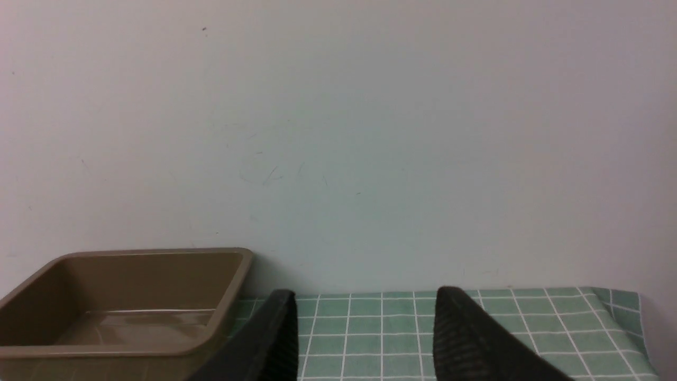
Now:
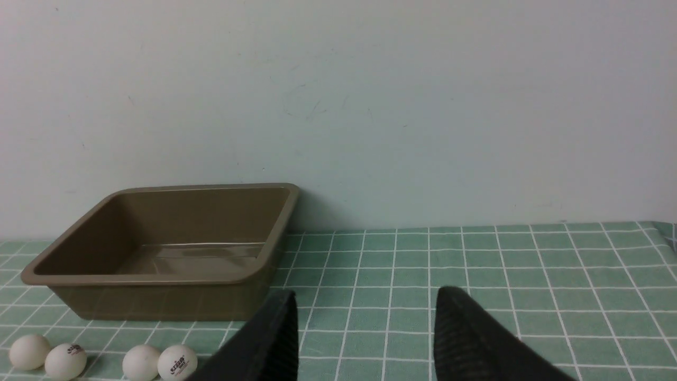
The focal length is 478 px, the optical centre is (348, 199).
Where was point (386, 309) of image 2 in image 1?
[338, 378]
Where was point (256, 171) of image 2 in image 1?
[210, 235]
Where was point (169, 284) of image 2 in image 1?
[112, 356]
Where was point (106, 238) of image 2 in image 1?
[46, 306]
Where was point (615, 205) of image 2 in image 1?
[557, 270]
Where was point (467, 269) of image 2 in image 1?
[419, 335]
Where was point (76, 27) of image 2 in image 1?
[33, 92]
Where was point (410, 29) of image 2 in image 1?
[362, 105]
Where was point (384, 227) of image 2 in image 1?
[338, 292]
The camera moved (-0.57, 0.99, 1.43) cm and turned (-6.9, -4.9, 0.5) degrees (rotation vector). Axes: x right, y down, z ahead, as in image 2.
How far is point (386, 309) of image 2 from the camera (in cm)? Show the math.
Match in image 1: (338, 378)
Lens distortion: small
Corrected for the turn = (338, 378) rotated by (6.9, 4.9, -0.5) degrees = (380, 315)
Disparity in x = 380 − 386 = -6 px, too small to triangulate
Depth by eye ≈ 58.2 cm
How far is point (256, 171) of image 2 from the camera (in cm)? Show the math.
Match in image 1: (210, 235)
Lens distortion: small
Corrected for the turn = (210, 235) rotated by (6.9, 4.9, -0.5) degrees = (254, 178)
Disparity in y = 178 − 171 = 7 px, too small to triangulate
Depth by eye ≈ 72.0 cm
